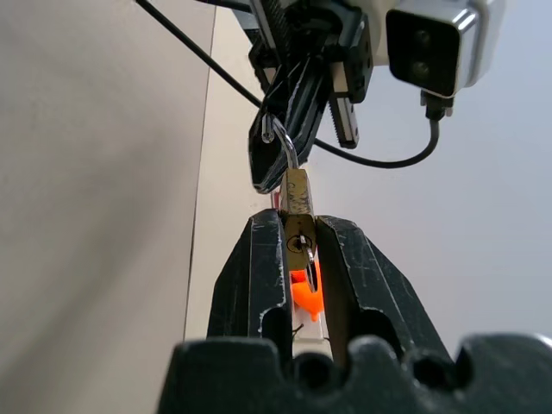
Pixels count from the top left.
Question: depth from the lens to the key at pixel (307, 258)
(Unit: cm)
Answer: 10.4 centimetres

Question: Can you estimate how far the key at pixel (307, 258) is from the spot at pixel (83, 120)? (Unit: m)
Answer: 0.197 metres

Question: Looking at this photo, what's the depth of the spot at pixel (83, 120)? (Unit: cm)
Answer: 22.4 centimetres

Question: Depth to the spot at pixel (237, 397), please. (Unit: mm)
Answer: 51 millimetres

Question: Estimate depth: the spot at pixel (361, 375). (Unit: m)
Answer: 0.052 metres

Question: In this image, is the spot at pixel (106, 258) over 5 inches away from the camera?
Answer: yes

